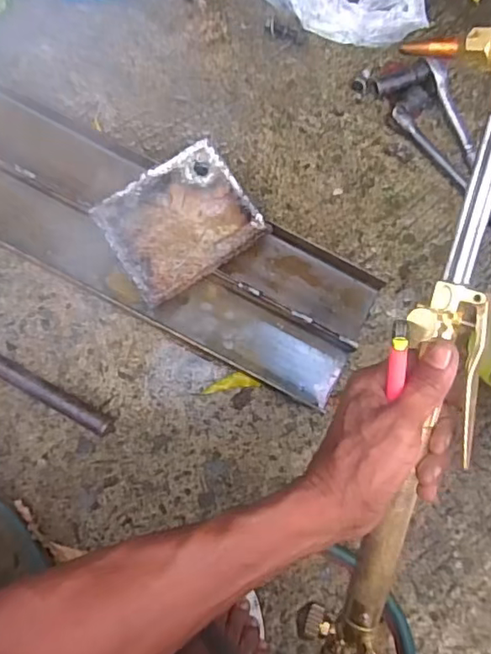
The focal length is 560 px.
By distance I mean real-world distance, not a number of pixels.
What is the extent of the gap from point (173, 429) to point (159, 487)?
0.058 m

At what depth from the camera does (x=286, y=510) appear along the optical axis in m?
0.332

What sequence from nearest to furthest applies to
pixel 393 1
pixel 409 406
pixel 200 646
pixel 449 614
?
pixel 409 406, pixel 200 646, pixel 449 614, pixel 393 1

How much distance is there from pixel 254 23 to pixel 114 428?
1.597 ft

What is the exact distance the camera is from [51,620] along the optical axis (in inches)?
11.19

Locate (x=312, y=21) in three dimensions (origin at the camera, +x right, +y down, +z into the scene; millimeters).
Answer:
(78, -355, 639)

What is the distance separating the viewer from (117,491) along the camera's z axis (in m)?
0.576

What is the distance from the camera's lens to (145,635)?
0.297 metres

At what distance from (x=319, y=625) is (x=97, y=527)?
0.857 ft

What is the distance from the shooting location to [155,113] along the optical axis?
0.631 metres

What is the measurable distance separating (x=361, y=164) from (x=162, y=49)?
26.3cm

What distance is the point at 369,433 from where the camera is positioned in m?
0.335

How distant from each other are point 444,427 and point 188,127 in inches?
17.28

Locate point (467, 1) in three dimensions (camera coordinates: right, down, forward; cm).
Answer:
(27.3, -40.1, 66.8)

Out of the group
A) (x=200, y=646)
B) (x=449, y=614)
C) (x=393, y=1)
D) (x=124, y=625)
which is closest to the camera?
(x=124, y=625)

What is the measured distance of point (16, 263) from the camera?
1.961 ft

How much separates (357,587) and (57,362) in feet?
1.202

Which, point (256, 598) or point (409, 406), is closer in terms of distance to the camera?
point (409, 406)

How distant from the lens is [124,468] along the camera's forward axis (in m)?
0.581

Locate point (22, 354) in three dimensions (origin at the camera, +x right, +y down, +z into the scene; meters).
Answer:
(-0.228, 0.028, 0.589)

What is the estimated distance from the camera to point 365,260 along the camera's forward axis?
2.057 feet

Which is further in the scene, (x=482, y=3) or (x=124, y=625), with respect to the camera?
(x=482, y=3)

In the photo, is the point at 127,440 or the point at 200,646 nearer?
the point at 200,646
